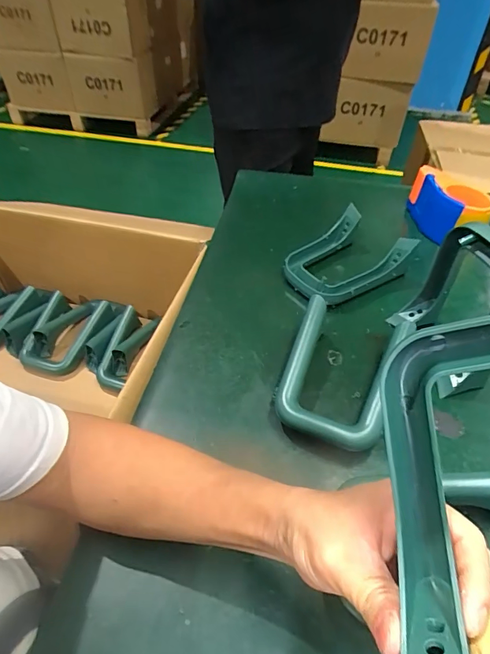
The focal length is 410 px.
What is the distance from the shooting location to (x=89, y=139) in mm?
2298

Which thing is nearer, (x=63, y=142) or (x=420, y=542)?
(x=420, y=542)

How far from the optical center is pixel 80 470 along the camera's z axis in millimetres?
310

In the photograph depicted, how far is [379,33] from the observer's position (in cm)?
198.4

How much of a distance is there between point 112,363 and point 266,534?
508mm

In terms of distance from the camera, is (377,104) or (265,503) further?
(377,104)

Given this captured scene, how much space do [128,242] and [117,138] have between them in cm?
201.1

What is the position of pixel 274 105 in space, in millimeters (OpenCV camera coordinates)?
(63, -477, 875)

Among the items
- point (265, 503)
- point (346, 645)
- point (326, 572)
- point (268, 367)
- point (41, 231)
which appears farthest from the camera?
point (41, 231)

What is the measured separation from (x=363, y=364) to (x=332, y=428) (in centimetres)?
11.6

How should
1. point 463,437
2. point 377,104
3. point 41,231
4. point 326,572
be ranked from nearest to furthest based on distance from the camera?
point 326,572
point 463,437
point 41,231
point 377,104

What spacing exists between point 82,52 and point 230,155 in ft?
5.823

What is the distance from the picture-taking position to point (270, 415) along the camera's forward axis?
43.0cm

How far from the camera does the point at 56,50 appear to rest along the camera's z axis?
2268mm

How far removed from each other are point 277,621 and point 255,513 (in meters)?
0.108

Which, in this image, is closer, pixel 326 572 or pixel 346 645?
pixel 326 572

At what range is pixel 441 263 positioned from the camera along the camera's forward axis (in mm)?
465

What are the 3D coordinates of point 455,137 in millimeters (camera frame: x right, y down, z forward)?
(539, -484, 1037)

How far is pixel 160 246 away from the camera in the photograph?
2.169ft

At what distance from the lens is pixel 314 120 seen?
0.938 metres

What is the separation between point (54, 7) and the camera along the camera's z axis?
212.3cm

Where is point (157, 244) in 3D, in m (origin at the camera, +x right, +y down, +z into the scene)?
(-0.143, -0.134, 0.660)

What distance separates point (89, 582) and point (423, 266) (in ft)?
1.944
